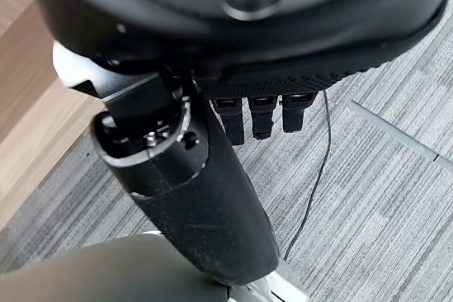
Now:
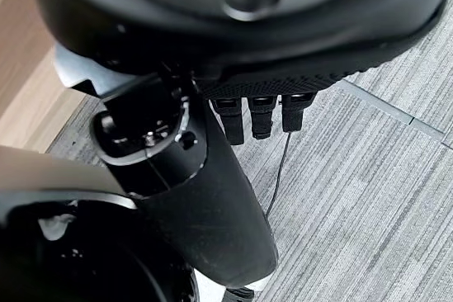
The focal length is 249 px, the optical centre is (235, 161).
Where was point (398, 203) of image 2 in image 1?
[420, 242]
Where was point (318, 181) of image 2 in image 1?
[337, 213]
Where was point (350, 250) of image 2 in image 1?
[368, 289]
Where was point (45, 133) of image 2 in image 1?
[62, 142]
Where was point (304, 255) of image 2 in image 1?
[320, 290]
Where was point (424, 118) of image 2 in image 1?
[449, 156]
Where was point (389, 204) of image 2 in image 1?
[410, 242]
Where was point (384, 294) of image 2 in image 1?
out of view
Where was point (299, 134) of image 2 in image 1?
[320, 162]
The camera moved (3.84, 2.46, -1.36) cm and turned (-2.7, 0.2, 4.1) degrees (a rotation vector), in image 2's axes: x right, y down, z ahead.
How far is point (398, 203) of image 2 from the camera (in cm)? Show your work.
Match in image 1: (420, 242)
Lens distortion: small
Without the rotation = (420, 242) rotated by (2.7, -0.2, -4.1) degrees = (421, 216)
Shift in x = 421 - 398 = 23 px
Pixels from centre = 421 - 235 = 186 px
Depth = (focal length * move right - pixels from centre * move ahead) / shift = (249 * 3.84 - 186 * (-1.36)) / 23 = (956.16 - (-252.96)) / 23 = 1209.12 / 23 = 52.6 cm
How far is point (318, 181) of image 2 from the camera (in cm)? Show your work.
Match in image 1: (337, 213)
Lens distortion: small
Without the rotation = (337, 213) rotated by (2.7, -0.2, -4.1) degrees = (338, 194)
Shift in x = 338 - 318 = 20 px
Pixels from centre = 338 - 235 = 103 px
Depth = (focal length * move right - pixels from centre * move ahead) / shift = (249 * 3.84 - 103 * (-1.36)) / 20 = (956.16 - (-140.08)) / 20 = 1096.24 / 20 = 54.8 cm
